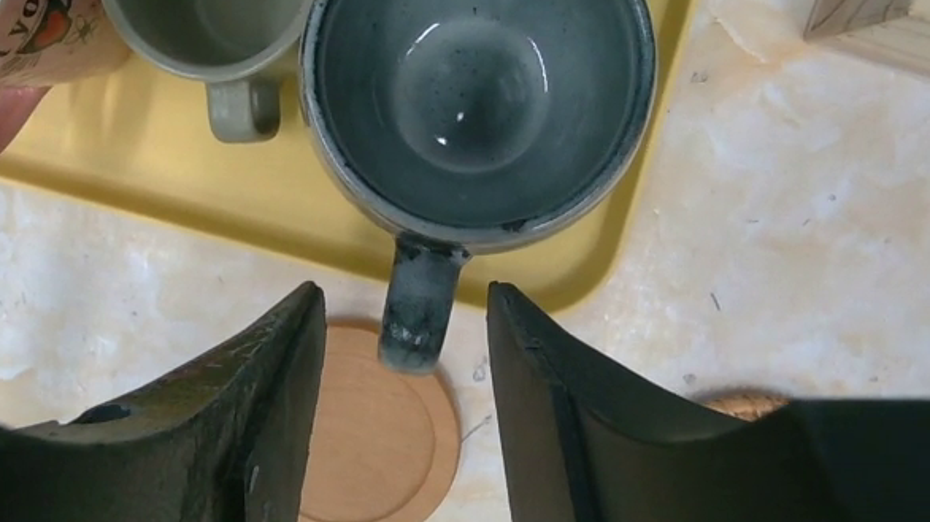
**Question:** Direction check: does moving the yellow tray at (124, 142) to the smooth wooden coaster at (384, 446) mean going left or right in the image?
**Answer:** right

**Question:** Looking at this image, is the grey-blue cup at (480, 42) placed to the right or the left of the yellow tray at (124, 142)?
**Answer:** right

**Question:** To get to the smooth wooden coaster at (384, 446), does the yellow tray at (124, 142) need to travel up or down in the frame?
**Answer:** down

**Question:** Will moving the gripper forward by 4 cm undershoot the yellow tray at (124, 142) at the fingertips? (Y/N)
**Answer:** Y

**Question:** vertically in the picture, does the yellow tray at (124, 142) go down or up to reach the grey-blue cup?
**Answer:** up

